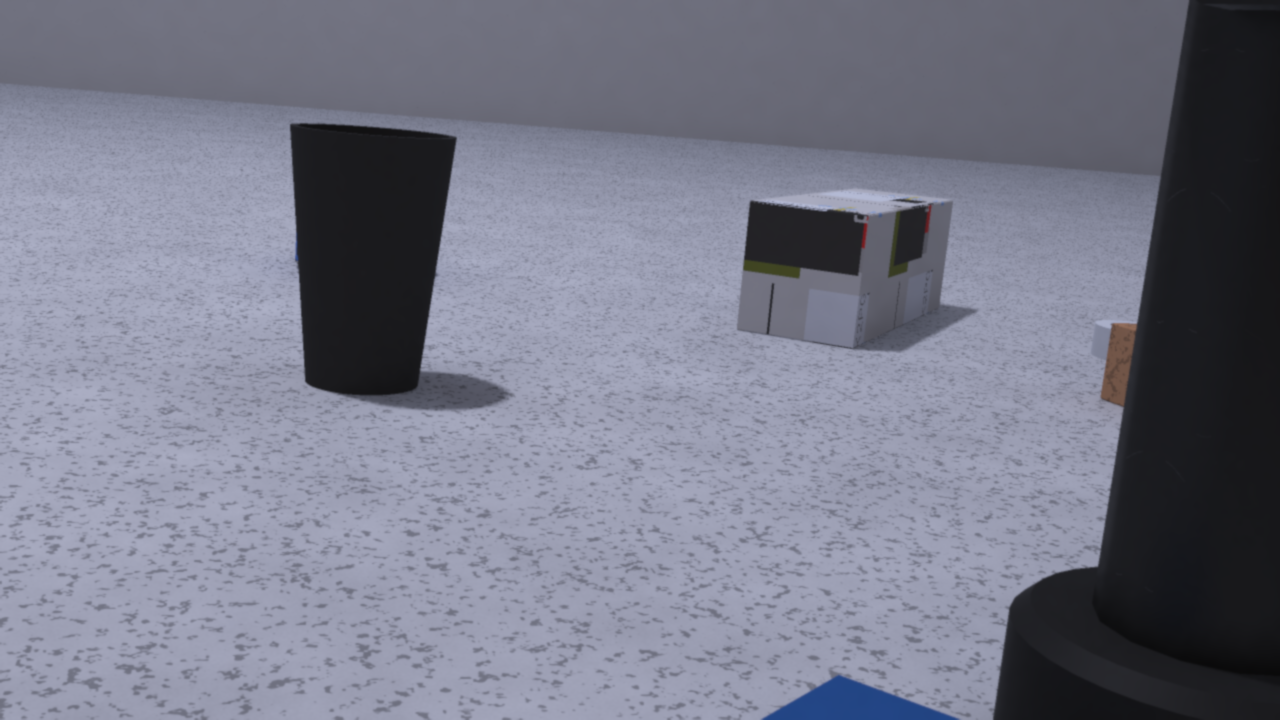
The camera sees the box near <842, 264> at a depth of 78.7 cm.
The picture puts the cup near <367, 251> at a depth of 56.6 cm.
The surface at <434, 329> sits 74.1 cm from the camera.
Ranking the surface at <629, 82> and the surface at <1120, 390> by depth, the farther comes out as the surface at <629, 82>.
When the surface at <988, 671> and the surface at <1274, 499> are compared by distance to the camera, the closer is the surface at <1274, 499>.
